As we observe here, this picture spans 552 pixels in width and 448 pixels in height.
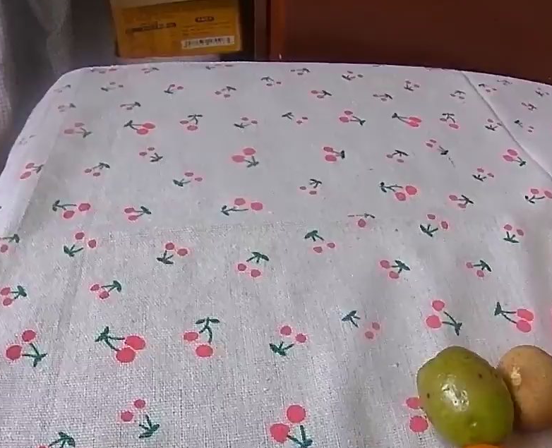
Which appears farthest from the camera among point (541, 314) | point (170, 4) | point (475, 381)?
point (170, 4)

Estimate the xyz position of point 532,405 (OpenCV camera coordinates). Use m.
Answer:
(0.085, 0.053, 0.149)

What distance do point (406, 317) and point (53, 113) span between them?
0.235 m

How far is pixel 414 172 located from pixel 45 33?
0.360 metres

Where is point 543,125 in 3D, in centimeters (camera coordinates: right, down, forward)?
(18.3, -7.6, 32.9)

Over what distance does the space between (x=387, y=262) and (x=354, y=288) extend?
24 millimetres

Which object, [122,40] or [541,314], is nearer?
[541,314]

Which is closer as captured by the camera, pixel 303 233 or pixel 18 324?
pixel 18 324

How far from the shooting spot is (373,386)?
0.560 ft

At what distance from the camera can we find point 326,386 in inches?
6.62

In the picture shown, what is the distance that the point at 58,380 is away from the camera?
0.532 ft

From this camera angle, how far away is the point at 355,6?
37.5 cm

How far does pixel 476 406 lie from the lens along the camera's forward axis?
0.144 metres

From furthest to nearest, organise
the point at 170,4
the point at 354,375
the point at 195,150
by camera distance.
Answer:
the point at 170,4 → the point at 195,150 → the point at 354,375

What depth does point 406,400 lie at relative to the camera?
16.8cm

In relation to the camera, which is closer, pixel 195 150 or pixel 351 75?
pixel 195 150

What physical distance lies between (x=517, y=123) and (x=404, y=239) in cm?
16.3

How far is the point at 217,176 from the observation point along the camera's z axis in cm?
25.6

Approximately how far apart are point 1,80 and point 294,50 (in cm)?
24.2

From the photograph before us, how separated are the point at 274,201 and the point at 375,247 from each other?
0.166ft

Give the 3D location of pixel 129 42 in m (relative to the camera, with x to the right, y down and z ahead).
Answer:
(-0.146, -0.197, 0.520)

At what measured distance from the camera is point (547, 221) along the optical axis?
0.246 m

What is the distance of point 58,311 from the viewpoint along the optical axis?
0.185m
